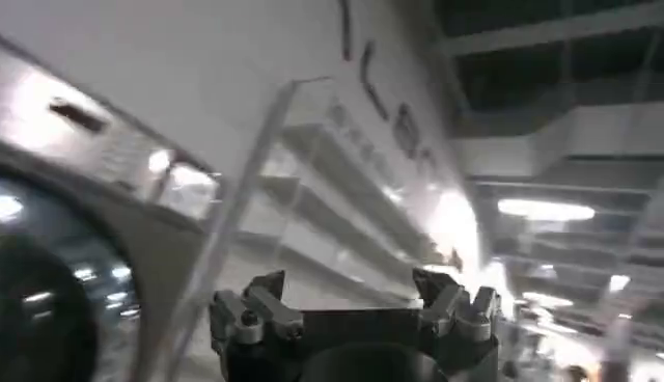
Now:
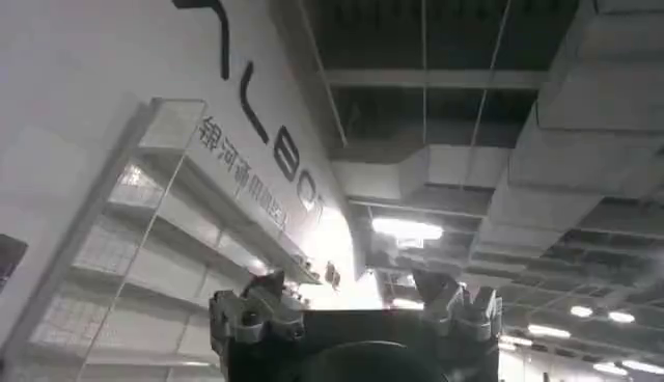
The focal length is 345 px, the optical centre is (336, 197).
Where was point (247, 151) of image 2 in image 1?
[369, 129]
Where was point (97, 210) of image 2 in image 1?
[253, 182]
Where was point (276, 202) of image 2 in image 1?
[398, 181]
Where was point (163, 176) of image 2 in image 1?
[302, 153]
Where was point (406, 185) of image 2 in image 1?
[542, 159]
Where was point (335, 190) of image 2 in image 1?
[456, 170]
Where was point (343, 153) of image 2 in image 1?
[465, 129]
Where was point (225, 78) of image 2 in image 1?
[348, 59]
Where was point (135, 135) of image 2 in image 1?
[278, 115]
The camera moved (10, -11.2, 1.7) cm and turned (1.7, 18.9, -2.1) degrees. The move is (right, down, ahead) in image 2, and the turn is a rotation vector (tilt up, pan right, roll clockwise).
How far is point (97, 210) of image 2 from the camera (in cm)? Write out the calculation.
In image 1: (253, 182)
Lens distortion: small
Without the rotation = (253, 182) rotated by (-1.7, -18.9, 2.1) degrees = (118, 185)
Disparity in y = 185 - 210 = -25 px
Pixels from centre = 185 - 197 = -12 px
Depth = (focal length * move down - pixels from centre * move ahead) / disparity = (345 * (-11.2) - (-12) * 1.7) / (-25) = (-3864 - (-20.4)) / (-25) = -3843.6 / (-25) = 153.7 cm
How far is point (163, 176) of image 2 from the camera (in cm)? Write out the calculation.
In image 1: (302, 153)
Lens distortion: small
Without the rotation = (302, 153) rotated by (-1.7, -18.9, 2.1) degrees = (181, 156)
Disparity in y = 156 - 176 = -20 px
Pixels from centre = 156 - 197 = -41 px
Depth = (focal length * move down - pixels from centre * move ahead) / disparity = (345 * (-11.2) - (-41) * 1.7) / (-20) = (-3864 - (-69.7)) / (-20) = -3794.3 / (-20) = 189.7 cm
